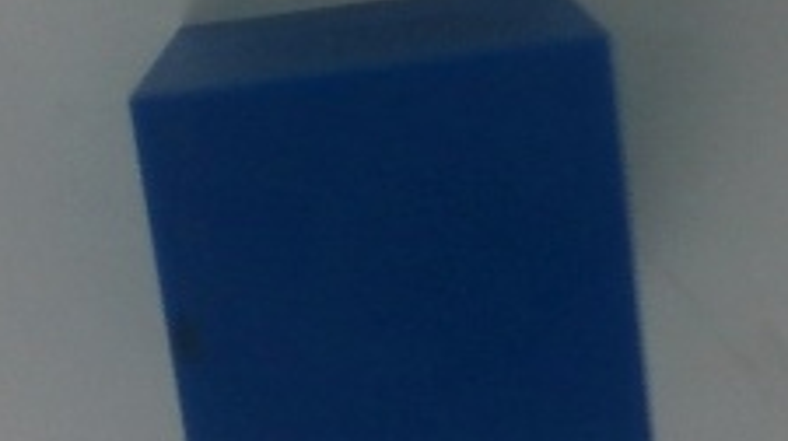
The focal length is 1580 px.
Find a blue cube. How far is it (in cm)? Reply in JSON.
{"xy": [390, 264], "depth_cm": 16.3}
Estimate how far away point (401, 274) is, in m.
0.163
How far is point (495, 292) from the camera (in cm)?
16.3
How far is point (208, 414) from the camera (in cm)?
16.6
